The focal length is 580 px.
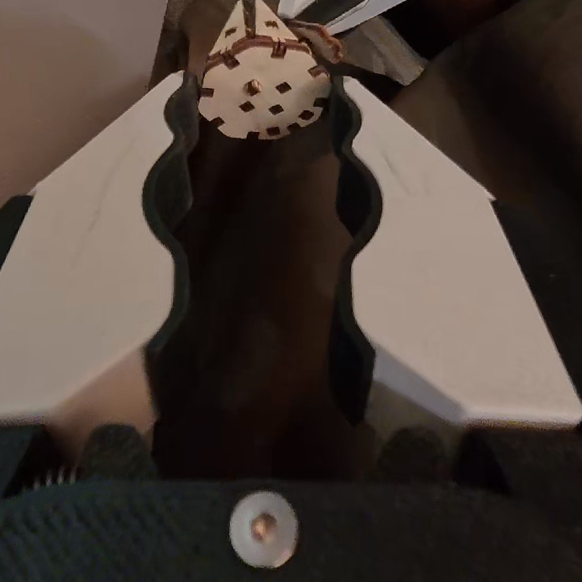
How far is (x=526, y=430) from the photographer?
2.73 inches

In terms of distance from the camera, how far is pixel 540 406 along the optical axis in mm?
71

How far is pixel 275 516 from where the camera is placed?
0.060m

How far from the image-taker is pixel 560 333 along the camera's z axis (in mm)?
77

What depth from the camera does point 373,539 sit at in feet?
0.188

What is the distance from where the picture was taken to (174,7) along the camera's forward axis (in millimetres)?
1200

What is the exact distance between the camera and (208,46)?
20.0 centimetres
